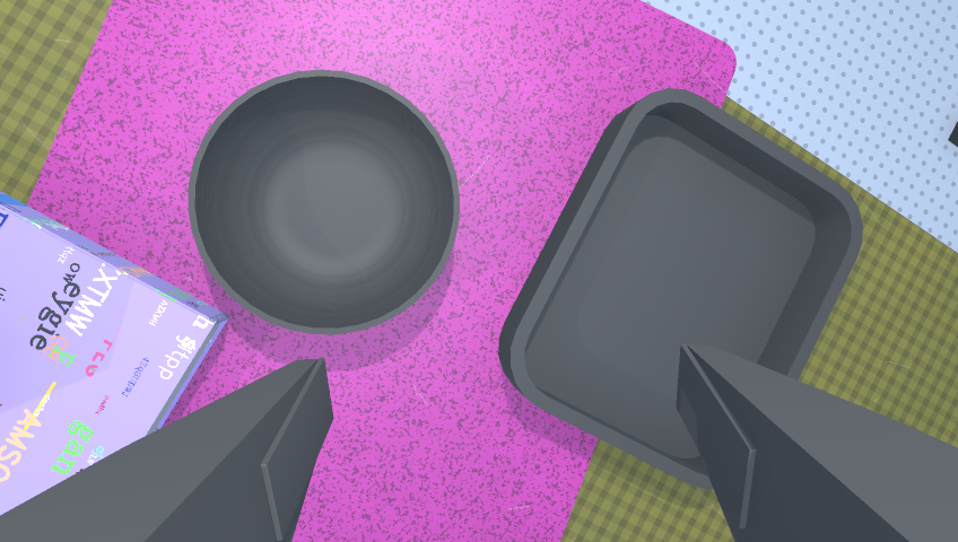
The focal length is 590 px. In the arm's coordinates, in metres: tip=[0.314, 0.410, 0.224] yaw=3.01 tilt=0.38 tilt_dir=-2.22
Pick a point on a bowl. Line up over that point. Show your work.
Bowl: at (323, 202)
Going straight down, the gripper lands at: (424, 303)
Offset right in the image ≈ -0.051 m
Offset up in the image ≈ 0.056 m
Image right, in the arm's axes = (cos(yaw), sin(yaw)) = (cos(3.01), sin(3.01)) = (-0.991, 0.131)
Image up, in the arm's axes = (-sin(yaw), cos(yaw)) = (-0.131, -0.991)
Move = offset right × image right + offset up × image up = -0.051 × (-0.991, 0.131) + 0.056 × (-0.131, -0.991) = (0.043, -0.062) m
Target = tip + move = (0.314, 0.410) + (0.043, -0.062) = (0.357, 0.348) m
Distance to move = √(0.043² + (-0.062)²) = 0.075 m
Lined up already (within 0.02 m)? 0.075 ≥ 0.02, so no
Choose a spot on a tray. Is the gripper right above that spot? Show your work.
Tray: at (676, 273)
Going straight down, the gripper lands at: (424, 303)
Offset right in the image ≈ 0.147 m
Offset up in the image ≈ 0.009 m
Image right, in the arm's axes = (cos(yaw), sin(yaw)) = (cos(3.01), sin(3.01)) = (-0.991, 0.131)
Image up, in the arm's axes = (-sin(yaw), cos(yaw)) = (-0.131, -0.991)
Move = offset right × image right + offset up × image up = 0.147 × (-0.991, 0.131) + 0.009 × (-0.131, -0.991) = (-0.147, 0.010) m
Target = tip + move = (0.314, 0.410) + (-0.147, 0.010) = (0.167, 0.420) m
Distance to move = √((-0.147)² + 0.010²) = 0.147 m
Lined up (within 0.02 m)? 0.147 ≥ 0.02, so no
